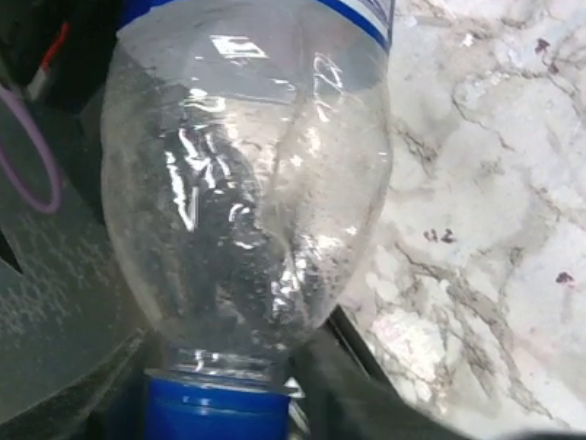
Nudging the smooth blue cap at column 204, row 431 so it sits nearer the image's vertical centre line means moving it which way, right or left?
right
When adding a border on one side to centre the smooth blue cap at column 204, row 431, which side gets the border, left or right?
left
